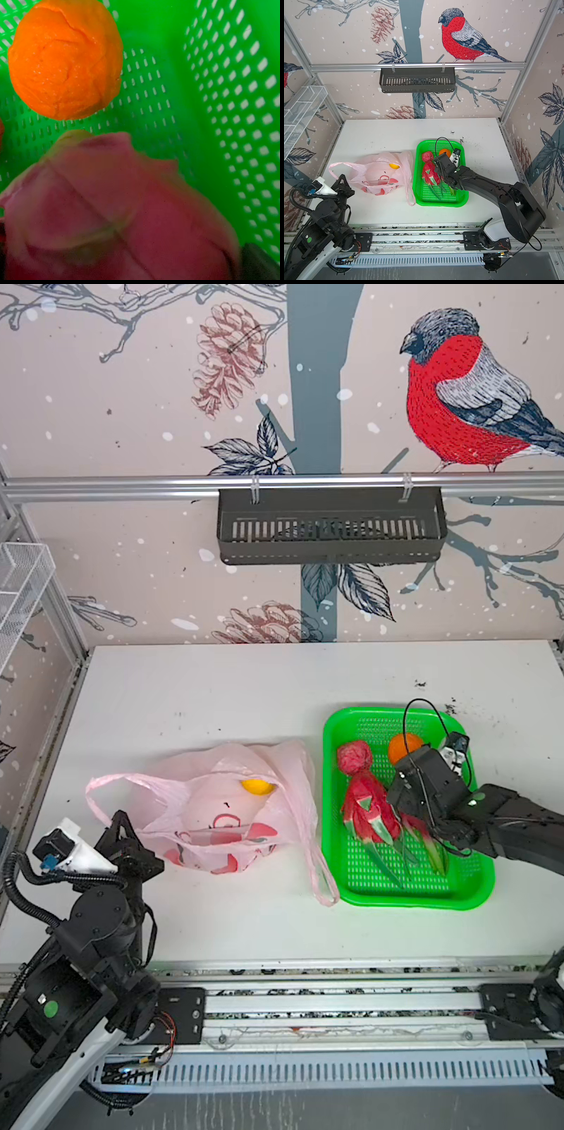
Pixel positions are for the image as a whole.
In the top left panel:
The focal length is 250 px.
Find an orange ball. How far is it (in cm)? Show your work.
Position in the image: (65, 55)
Endpoints: (8, 63), (123, 52)
Size in pixels = sqrt((123 - 8)^2 + (63 - 52)^2) = 116 px
Real size: about 6.5 cm
Depth = focal length * real size / size in pixels = 250 * 6.5 / 116 = 14.0 cm
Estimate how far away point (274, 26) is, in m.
0.09
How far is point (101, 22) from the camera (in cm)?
13.7
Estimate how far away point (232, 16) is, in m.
0.11
